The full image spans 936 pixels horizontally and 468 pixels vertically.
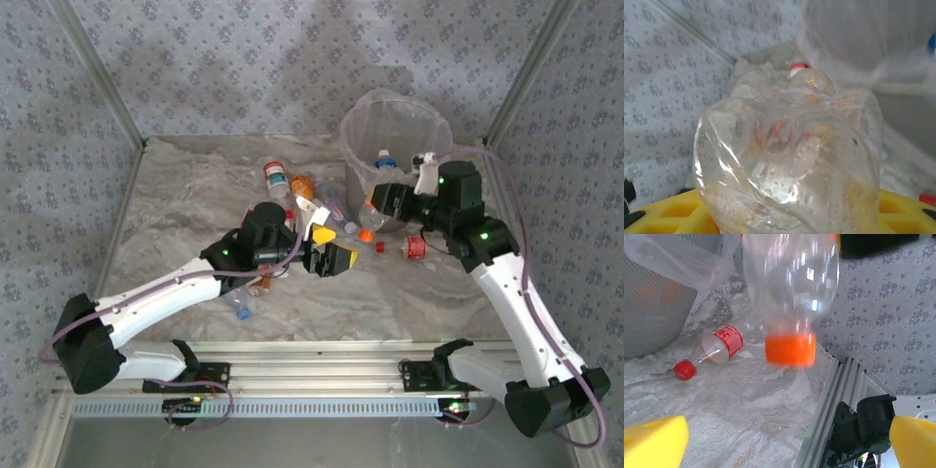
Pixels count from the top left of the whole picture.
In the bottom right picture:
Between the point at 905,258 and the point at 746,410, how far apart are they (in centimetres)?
51.7

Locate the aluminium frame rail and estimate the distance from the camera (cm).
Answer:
(825, 434), 44.0 cm

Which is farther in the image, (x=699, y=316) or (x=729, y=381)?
(x=699, y=316)

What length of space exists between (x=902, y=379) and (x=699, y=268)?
68.1 cm

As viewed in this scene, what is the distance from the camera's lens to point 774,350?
115mm

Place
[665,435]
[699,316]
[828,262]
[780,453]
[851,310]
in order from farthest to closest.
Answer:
[851,310] → [699,316] → [780,453] → [828,262] → [665,435]

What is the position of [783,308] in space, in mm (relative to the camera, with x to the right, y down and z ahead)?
(2, -21, 103)

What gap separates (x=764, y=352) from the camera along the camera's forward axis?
0.485 meters

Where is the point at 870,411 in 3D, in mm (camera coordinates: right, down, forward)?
(163, 109, 359)

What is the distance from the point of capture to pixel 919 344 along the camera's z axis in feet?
1.887

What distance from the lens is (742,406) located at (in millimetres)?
375

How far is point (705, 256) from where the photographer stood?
0.675 feet

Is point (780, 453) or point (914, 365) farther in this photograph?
point (914, 365)

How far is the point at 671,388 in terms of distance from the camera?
0.329 meters

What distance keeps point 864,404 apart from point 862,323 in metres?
0.316

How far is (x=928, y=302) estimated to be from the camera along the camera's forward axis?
514 mm

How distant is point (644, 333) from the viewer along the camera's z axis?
27.8 cm

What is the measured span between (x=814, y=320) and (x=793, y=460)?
332 mm
